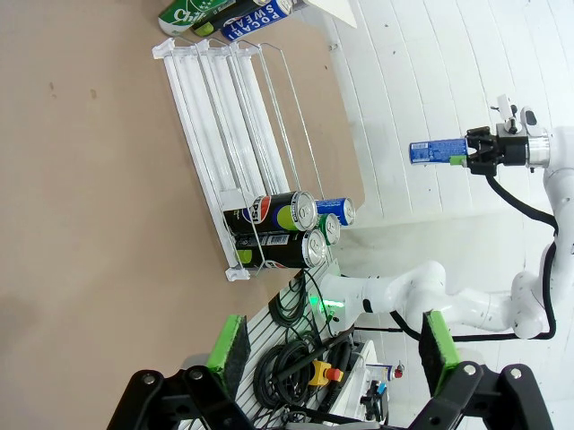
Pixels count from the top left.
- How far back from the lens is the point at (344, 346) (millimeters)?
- The camera is 1109 millimeters from the point at (344, 346).
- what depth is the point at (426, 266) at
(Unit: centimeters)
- Roughly 91.5 centimeters.
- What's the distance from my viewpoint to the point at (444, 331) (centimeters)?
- Somewhere near 11.4 centimeters.
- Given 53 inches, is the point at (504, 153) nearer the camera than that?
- Yes.
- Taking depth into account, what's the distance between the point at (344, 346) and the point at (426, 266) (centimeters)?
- It's about 42.9 centimeters.
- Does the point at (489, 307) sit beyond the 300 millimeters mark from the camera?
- Yes.
